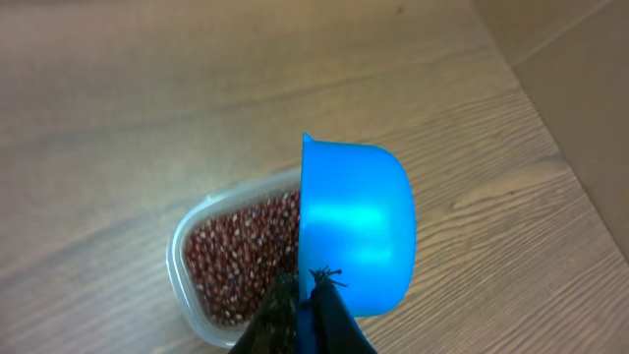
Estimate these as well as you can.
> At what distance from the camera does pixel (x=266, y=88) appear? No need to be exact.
About 0.38 meters
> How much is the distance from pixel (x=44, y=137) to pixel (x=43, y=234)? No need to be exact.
About 0.09 meters
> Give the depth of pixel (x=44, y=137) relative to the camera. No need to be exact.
About 0.29 meters
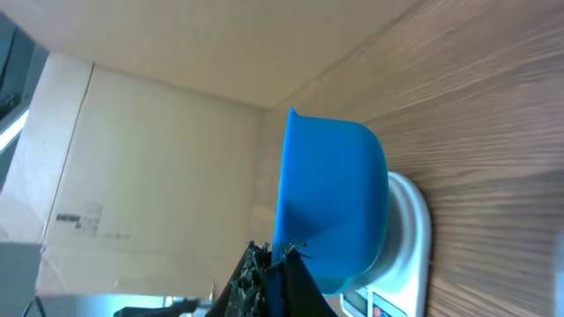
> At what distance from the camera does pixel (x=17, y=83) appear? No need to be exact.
About 1.70 meters
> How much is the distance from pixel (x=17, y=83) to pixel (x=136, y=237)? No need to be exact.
About 1.47 meters
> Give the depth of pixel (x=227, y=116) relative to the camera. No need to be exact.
About 1.08 meters
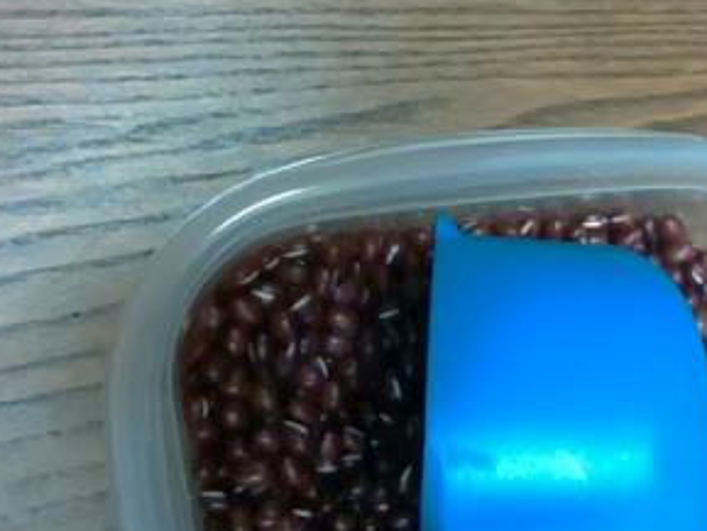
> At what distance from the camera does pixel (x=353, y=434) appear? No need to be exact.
About 0.17 meters
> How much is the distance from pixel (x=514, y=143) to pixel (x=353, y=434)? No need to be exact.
About 0.07 meters
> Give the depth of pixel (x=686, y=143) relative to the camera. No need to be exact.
About 0.16 meters
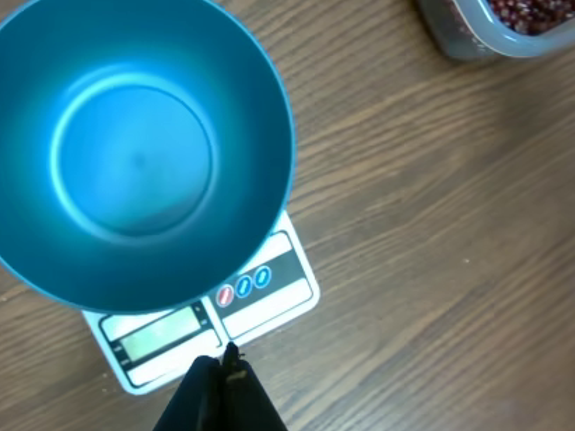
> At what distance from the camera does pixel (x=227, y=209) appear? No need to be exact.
About 0.27 meters
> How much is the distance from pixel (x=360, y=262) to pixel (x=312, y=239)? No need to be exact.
About 0.04 meters
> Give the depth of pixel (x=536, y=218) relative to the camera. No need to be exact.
About 0.39 meters
